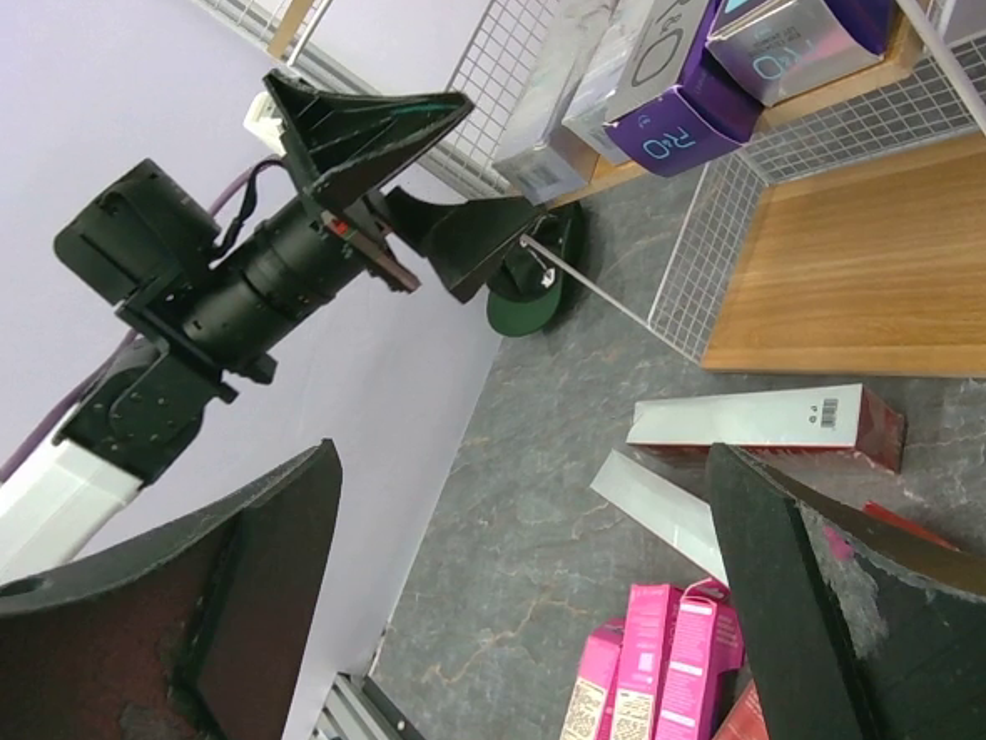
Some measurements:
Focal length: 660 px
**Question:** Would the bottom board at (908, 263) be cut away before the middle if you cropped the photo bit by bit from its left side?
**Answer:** no

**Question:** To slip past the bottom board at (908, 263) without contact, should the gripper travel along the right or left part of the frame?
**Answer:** left

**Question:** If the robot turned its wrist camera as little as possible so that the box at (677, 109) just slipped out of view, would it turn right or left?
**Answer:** left

